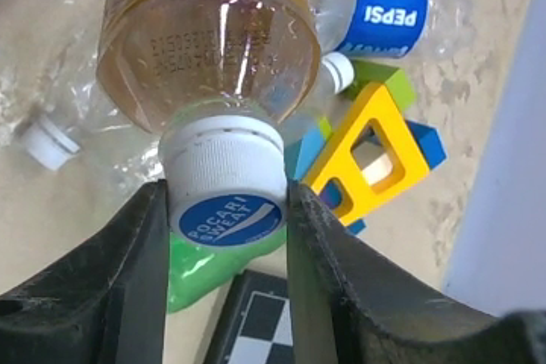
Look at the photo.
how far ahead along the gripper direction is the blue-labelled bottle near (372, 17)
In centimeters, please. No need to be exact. Around 27 centimeters to go.
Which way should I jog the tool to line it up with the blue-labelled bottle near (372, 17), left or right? Easy: right.
